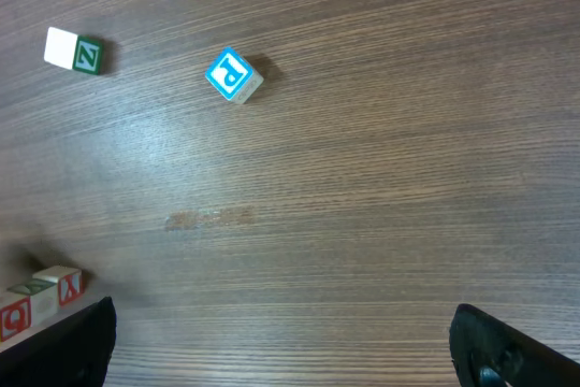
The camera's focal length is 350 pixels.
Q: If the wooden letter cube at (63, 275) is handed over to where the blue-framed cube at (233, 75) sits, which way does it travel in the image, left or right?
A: right
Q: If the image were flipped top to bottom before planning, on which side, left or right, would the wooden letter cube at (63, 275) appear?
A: left
